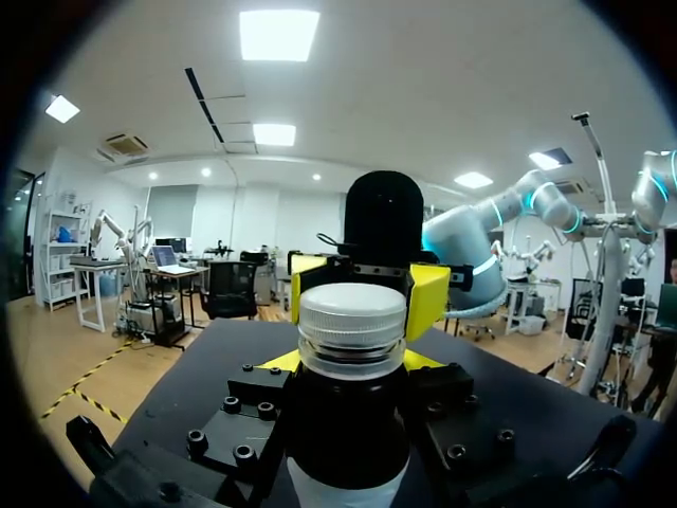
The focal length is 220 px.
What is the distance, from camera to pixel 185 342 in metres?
1.585

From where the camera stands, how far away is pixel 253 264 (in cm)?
181.3

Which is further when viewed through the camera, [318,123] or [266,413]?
[318,123]

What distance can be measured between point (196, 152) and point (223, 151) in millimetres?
435

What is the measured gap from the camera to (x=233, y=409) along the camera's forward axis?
5.9 cm

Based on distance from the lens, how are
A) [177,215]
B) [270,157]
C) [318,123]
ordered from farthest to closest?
[177,215] → [270,157] → [318,123]

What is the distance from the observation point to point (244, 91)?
1363 millimetres

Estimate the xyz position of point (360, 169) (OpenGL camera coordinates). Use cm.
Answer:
(20.1, 132.0, -304.4)

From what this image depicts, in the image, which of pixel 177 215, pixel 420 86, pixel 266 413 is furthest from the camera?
pixel 177 215

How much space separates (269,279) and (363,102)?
2.777m

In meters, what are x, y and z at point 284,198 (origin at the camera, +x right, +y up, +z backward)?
(-1.090, 1.104, -3.722)

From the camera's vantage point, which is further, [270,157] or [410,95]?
[270,157]

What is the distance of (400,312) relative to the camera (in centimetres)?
7.3

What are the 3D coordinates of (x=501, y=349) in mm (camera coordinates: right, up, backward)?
(1956, -1111, -2161)

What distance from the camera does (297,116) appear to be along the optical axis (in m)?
1.861

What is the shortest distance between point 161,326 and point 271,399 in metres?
2.256

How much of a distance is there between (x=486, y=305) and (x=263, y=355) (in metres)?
0.432

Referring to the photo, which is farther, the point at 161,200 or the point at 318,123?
the point at 161,200

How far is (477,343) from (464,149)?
2.485 meters

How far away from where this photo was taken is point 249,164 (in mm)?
2738

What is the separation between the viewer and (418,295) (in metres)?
0.098

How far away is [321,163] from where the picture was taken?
9.355ft

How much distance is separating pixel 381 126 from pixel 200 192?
125.08 inches
